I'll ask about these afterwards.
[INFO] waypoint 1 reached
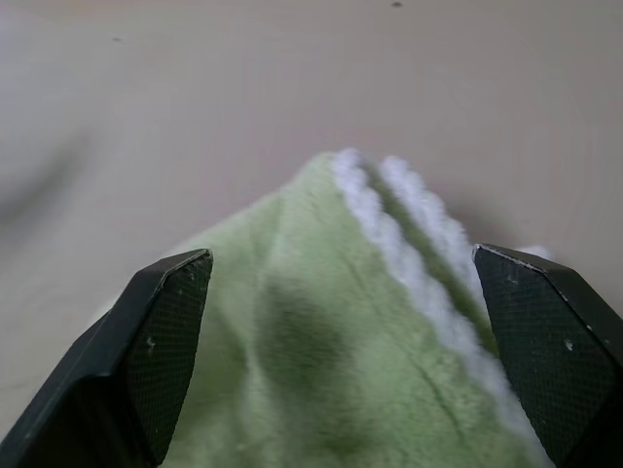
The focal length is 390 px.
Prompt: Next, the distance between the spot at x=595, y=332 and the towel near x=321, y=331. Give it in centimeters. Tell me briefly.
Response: About 5.4 cm apart.

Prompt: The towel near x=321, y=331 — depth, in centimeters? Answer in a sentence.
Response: It's 9.4 cm away.

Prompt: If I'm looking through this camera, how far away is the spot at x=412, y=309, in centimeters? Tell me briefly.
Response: About 8.9 cm.

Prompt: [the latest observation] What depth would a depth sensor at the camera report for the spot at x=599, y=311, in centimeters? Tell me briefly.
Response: About 6.4 cm from the camera.

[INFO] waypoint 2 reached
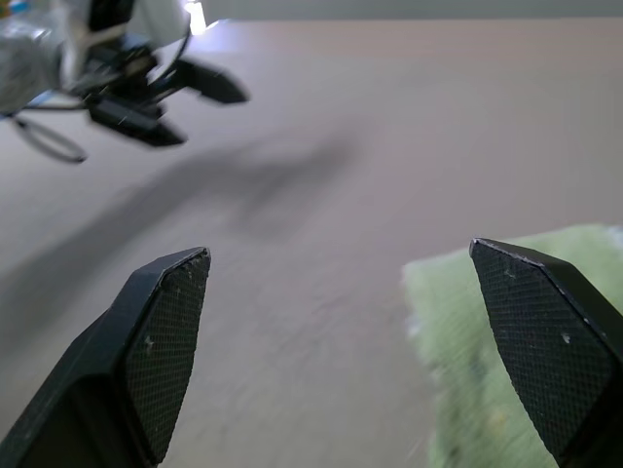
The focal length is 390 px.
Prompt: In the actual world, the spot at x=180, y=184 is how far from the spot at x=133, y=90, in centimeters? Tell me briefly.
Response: Best guess: 10.0 cm.

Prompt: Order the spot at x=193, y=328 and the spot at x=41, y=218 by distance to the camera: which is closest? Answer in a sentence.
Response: The spot at x=193, y=328 is nearer the lens.

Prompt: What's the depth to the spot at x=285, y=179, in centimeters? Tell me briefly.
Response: 35.5 cm, roughly.

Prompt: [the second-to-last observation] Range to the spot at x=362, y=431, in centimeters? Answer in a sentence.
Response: I'd say 8.4 cm.

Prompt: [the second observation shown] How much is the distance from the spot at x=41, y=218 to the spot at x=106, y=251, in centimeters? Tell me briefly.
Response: Best guess: 11.0 cm.

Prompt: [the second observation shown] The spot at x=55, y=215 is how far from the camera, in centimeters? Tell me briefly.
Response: Roughly 37.9 cm from the viewpoint.

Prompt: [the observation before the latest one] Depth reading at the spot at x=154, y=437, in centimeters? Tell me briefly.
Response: About 6.7 cm.

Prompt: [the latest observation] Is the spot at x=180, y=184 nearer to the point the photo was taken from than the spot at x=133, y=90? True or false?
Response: False.

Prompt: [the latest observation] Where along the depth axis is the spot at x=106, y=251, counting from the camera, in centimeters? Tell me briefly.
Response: Close to 32.8 cm.

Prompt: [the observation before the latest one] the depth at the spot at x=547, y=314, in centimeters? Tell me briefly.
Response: Somewhere near 6.9 cm.

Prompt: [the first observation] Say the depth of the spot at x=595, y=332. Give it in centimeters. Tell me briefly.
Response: Approximately 6.0 cm.

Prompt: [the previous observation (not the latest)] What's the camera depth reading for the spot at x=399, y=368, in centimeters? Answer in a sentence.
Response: I'd estimate 8.5 cm.

